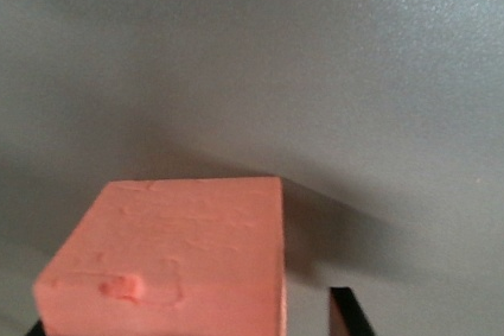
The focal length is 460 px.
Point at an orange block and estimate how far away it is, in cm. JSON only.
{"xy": [160, 299], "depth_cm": 10.2}
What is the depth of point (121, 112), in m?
0.15
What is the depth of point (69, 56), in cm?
14.5
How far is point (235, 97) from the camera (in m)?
0.14
